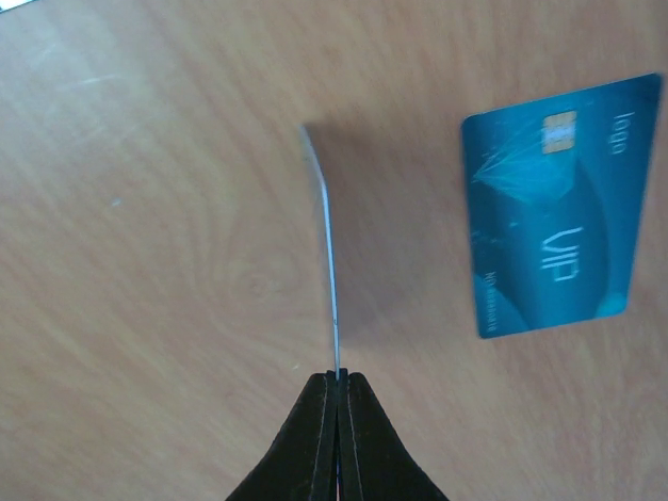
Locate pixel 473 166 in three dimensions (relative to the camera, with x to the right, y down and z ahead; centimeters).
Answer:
(4.1, -2.4, 12.1)

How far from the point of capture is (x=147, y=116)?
11.2 centimetres

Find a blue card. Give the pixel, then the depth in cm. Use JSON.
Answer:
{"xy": [560, 206], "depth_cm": 12.9}

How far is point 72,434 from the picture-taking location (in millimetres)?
186

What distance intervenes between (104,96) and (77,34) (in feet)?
0.049

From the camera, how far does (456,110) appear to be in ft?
0.370

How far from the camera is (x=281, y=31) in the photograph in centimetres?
10.2

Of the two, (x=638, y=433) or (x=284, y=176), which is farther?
(x=638, y=433)

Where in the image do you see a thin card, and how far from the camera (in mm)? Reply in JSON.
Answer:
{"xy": [330, 253], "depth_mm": 134}

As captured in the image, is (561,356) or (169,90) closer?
(169,90)

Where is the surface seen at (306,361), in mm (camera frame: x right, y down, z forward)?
(-11, 43, 163)

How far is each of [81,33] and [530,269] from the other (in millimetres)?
147

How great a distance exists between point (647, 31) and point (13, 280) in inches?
7.94

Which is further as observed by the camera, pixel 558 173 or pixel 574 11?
pixel 558 173

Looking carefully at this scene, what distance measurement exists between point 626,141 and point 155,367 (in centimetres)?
17.8

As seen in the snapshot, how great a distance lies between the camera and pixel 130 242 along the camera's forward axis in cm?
13.3

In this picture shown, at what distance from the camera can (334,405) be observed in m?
0.077

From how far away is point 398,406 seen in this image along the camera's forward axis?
0.179 m

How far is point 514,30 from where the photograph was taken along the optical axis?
103mm
